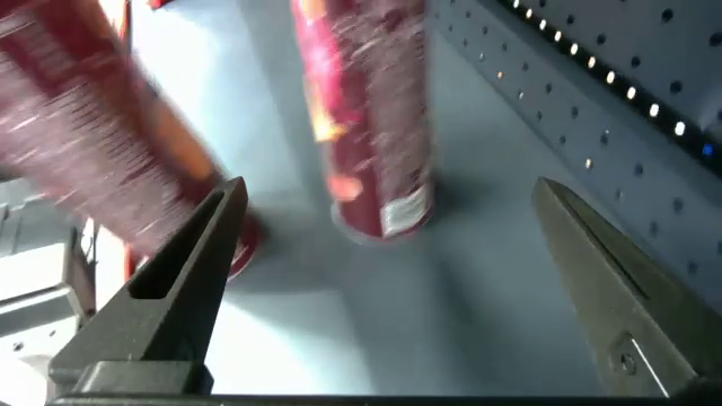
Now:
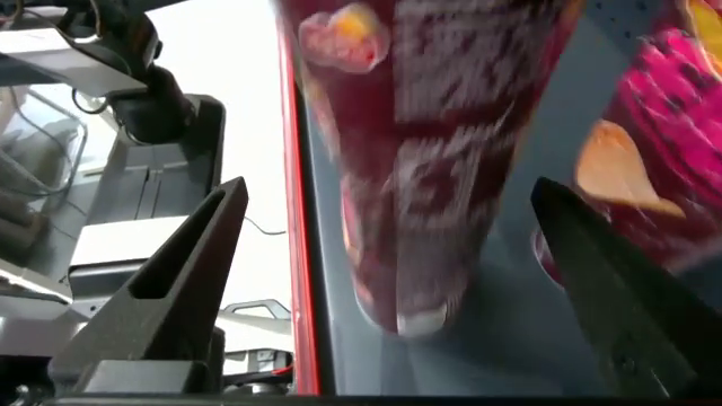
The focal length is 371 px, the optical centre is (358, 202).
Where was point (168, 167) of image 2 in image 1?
[30, 201]
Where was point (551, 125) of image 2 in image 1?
hidden
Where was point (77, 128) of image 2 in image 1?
out of view
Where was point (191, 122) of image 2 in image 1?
hidden
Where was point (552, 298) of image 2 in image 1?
[350, 244]
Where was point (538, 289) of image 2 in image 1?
[339, 238]
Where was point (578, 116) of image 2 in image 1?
hidden
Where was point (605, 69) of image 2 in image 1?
hidden
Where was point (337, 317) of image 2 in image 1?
hidden
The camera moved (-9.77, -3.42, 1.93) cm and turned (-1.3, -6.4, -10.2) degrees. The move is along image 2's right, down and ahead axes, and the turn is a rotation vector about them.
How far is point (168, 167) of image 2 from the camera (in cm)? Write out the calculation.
Match in image 1: (30, 201)
Lens distortion: small
With the camera's turn undone = (30, 201) rotated by (1.3, 6.4, 10.2) degrees = (102, 143)
Disparity in x = 102 − 168 = -66 px
Pixels from centre = 102 − 358 = -256 px
Depth = (focal length × move right − pixels from centre × move ahead) / disparity = (371 × (-9.77) − (-256) × 1.93) / (-66) = (-3624.67 − (-494.08)) / (-66) = -3130.59 / (-66) = 47.4 cm
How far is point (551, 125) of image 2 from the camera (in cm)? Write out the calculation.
Match in image 1: hidden, so can't triangulate
Depth ≈ 29.8 cm
